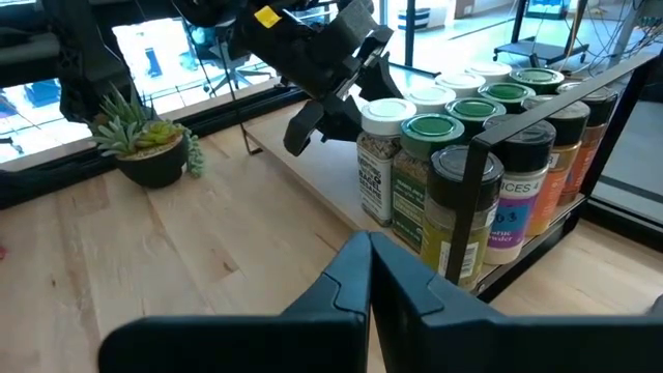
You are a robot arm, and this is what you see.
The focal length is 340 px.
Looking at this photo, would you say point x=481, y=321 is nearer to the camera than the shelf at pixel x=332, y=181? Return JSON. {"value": true}
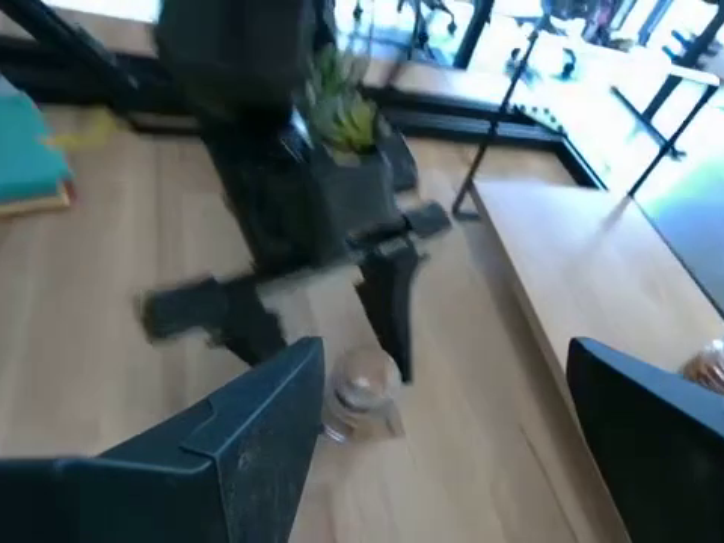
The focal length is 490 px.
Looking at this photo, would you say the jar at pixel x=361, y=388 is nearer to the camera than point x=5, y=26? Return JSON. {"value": true}
